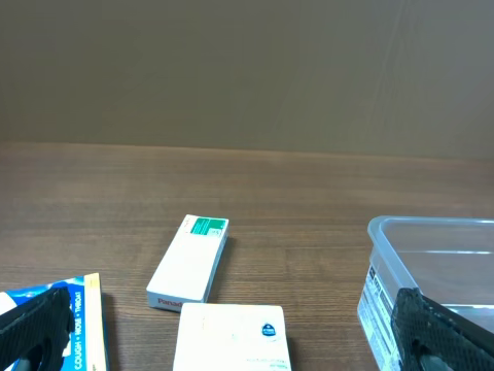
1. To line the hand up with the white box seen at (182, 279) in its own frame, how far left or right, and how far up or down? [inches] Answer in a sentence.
It's 1.8 inches to the left and 5.3 inches down in the gripper's frame.
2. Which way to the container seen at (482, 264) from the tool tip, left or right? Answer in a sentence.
Measured against the claw, the container seen at (482, 264) lies right.
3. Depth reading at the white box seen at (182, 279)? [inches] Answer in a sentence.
The white box seen at (182, 279) lies at roughly 11.8 inches from the camera.
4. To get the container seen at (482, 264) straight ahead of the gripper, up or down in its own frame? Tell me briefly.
Move down.
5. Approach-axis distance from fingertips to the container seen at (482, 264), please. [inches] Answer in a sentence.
The forward offset of the container seen at (482, 264) from the gripper's fingertips along the approach axis is 6.6 inches.
